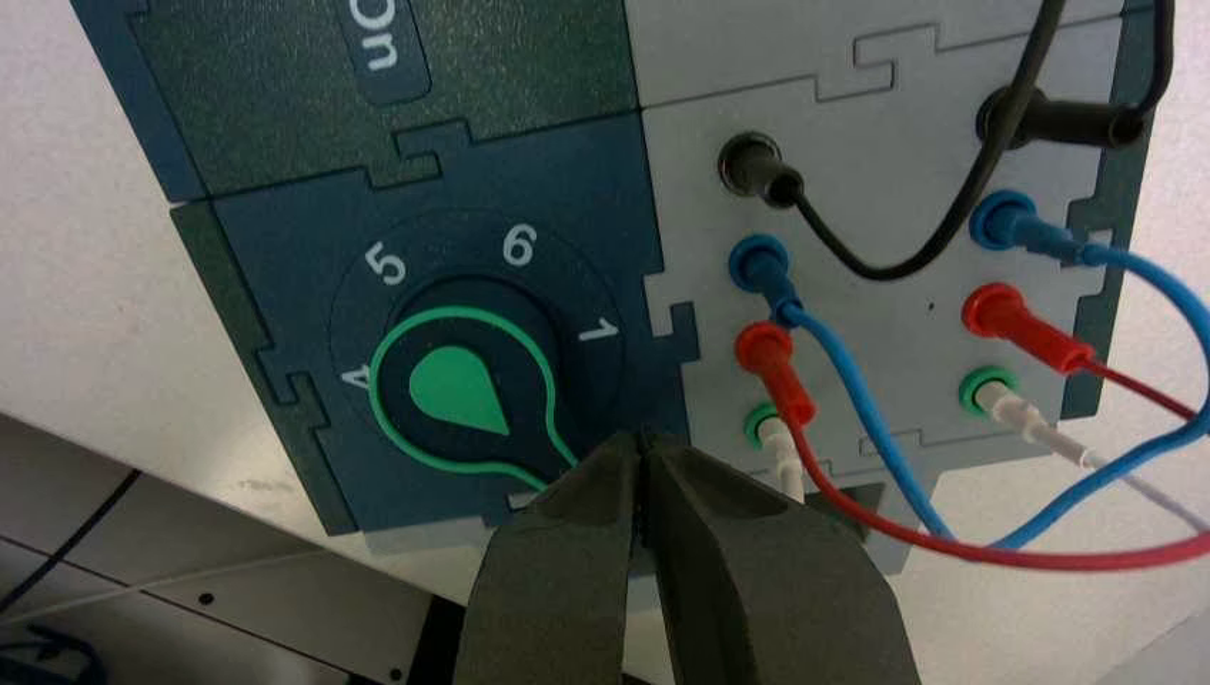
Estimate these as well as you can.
- To pick up the knob, how wide is it across?
- The real-world width of the knob is close to 0.041 meters.
